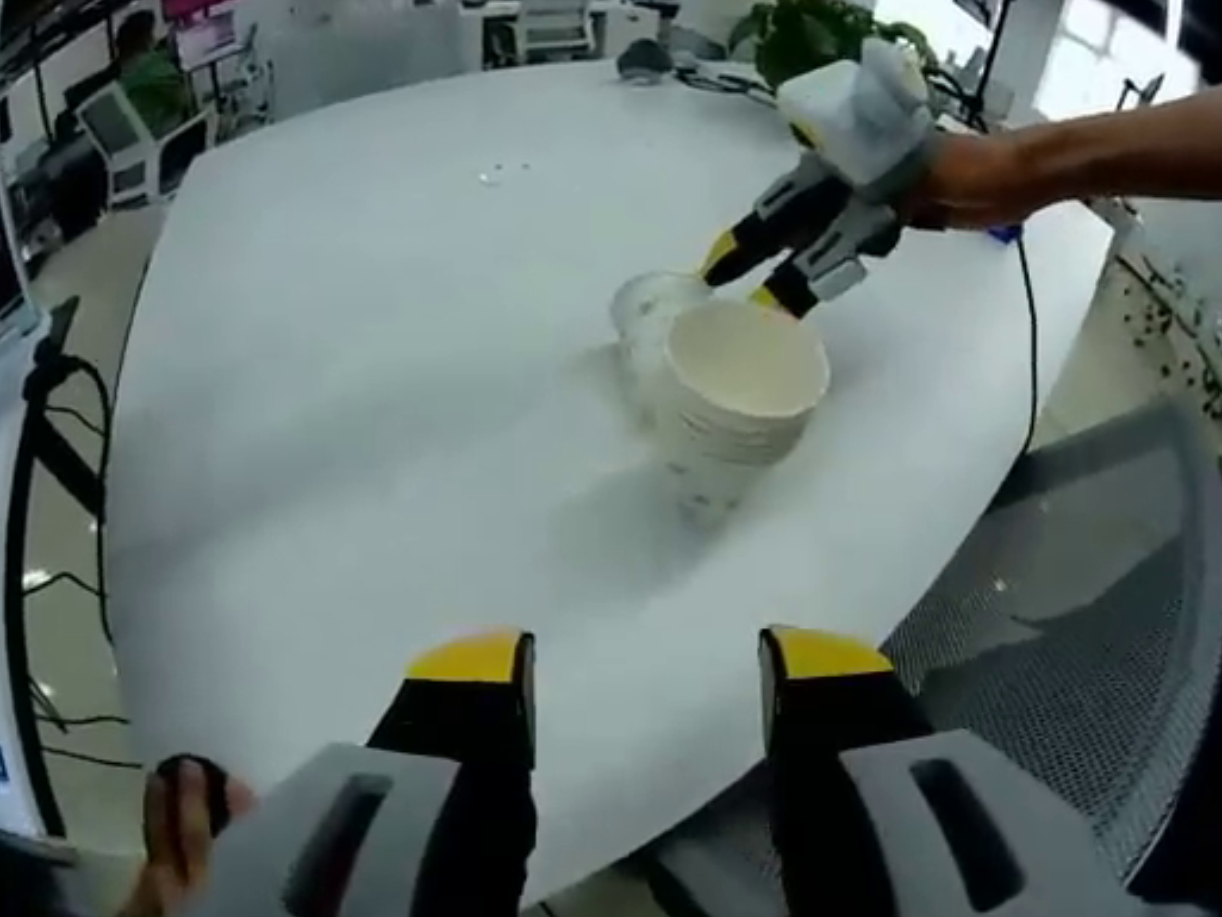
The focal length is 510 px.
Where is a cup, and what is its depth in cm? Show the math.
Location: (742, 387)
Edge pixels: (662, 372), (793, 446)
Size in the image = sqrt((793 - 662)^2 + (446 - 372)^2) = 150 px
True size ≈ 6.4 cm
Depth = focal length * true size / size in the image = 510 * 6.4 / 150 = 21.8 cm
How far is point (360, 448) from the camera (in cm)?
28.5
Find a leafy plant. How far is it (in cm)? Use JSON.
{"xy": [806, 32], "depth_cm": 60.9}
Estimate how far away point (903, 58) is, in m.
0.187
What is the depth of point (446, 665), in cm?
8.6
